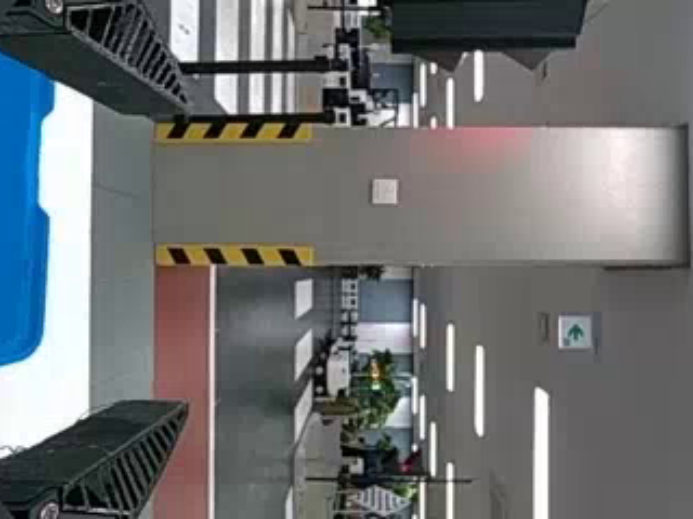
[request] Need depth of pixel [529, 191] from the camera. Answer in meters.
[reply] 2.297
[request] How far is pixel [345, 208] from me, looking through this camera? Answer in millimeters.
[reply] 2345
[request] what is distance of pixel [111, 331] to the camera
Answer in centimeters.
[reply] 201.3
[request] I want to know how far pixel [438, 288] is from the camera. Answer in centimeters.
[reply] 948.7
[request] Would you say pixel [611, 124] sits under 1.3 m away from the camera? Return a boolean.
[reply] False
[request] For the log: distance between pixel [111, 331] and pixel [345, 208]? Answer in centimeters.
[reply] 118.2
